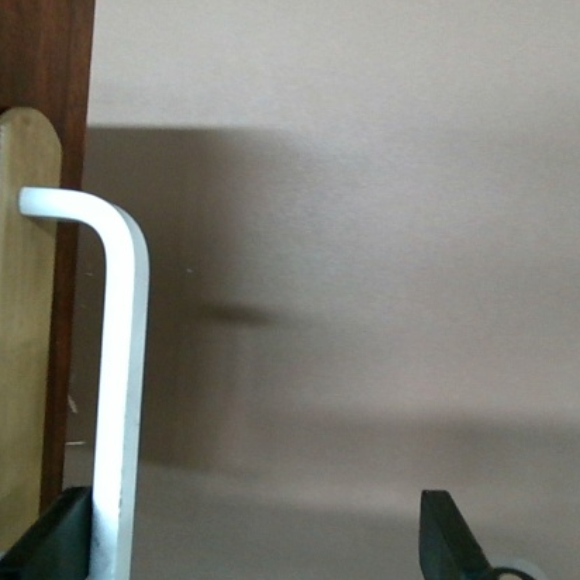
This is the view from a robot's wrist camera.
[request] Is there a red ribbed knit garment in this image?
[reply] No
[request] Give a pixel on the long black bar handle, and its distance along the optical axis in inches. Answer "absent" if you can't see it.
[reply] absent
